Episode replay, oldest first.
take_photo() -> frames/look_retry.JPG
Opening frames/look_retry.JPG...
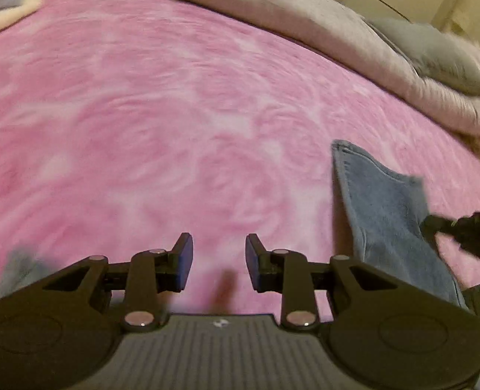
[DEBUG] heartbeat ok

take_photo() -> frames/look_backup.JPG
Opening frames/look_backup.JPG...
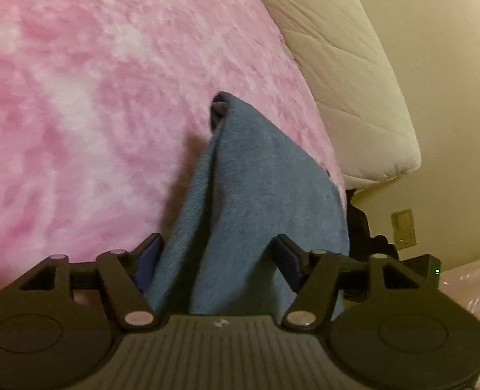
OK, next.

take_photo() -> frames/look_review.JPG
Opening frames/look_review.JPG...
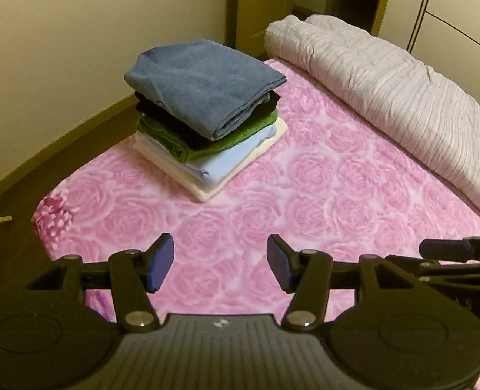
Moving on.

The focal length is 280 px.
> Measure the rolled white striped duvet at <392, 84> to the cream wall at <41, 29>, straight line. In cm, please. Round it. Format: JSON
{"answer_cm": 144}
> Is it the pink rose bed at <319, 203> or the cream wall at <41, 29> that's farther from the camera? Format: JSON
{"answer": "cream wall"}
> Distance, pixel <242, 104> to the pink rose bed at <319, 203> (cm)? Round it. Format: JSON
{"answer_cm": 30}
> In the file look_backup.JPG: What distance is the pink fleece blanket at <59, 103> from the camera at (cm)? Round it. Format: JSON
{"answer_cm": 13}
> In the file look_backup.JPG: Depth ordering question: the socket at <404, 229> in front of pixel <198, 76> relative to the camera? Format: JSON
{"answer": false}
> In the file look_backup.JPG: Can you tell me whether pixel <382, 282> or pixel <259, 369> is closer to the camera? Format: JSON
{"answer": "pixel <259, 369>"}
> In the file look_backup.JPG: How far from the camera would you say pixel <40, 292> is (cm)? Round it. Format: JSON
{"answer_cm": 6}
